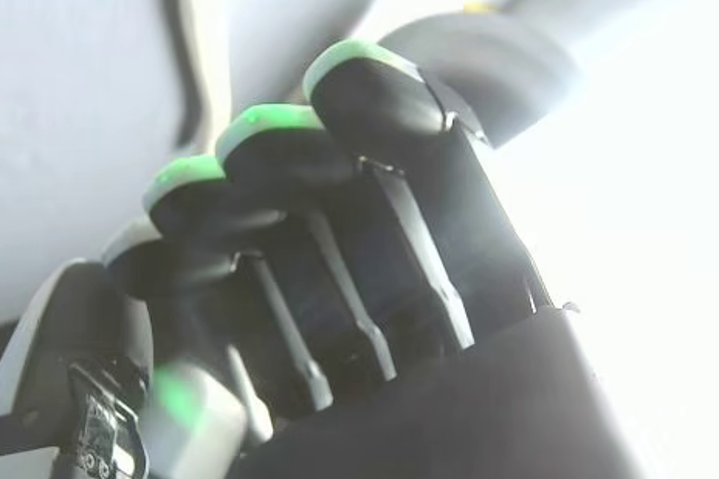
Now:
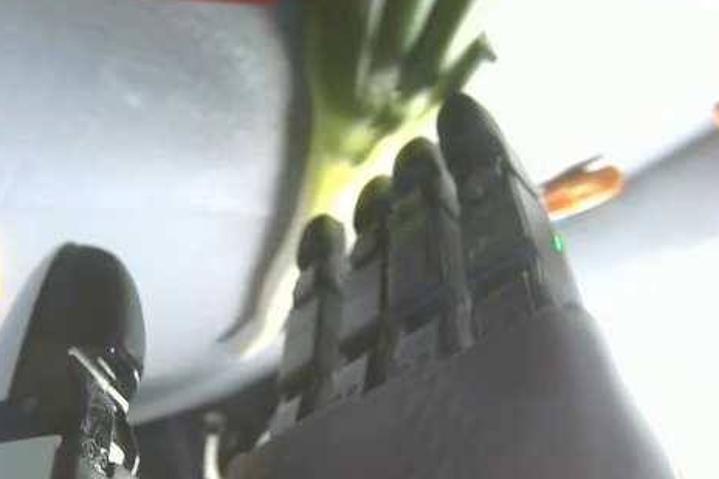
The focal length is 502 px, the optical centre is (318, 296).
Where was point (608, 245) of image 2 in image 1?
out of view
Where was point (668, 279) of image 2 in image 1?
[681, 14]
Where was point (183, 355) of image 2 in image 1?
[136, 169]
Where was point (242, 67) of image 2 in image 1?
out of view
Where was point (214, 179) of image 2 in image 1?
out of view
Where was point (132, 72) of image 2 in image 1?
out of view
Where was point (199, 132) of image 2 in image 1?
out of view
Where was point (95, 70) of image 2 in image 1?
out of view
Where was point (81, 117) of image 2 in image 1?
out of view
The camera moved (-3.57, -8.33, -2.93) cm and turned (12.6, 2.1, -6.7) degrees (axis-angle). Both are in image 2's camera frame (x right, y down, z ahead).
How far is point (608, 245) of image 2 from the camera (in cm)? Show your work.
In image 1: out of view, so can't triangulate
Depth: about 48.3 cm
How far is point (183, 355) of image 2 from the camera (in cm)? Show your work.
In image 1: (136, 169)
Lens distortion: small
Without the rotation = (136, 169) rotated by (-12.6, -2.1, 6.7) degrees = (131, 260)
Shift in y = 260 - 355 = -95 px
Pixels from centre = 260 - 296 = -36 px
Depth = (focal length * move down - pixels from centre * move ahead) / shift = (502 * (-8.33) - (-36) * (-2.93)) / (-95) = (-4181.66 - 105.48) / (-95) = -4287.14 / (-95) = 45.1 cm
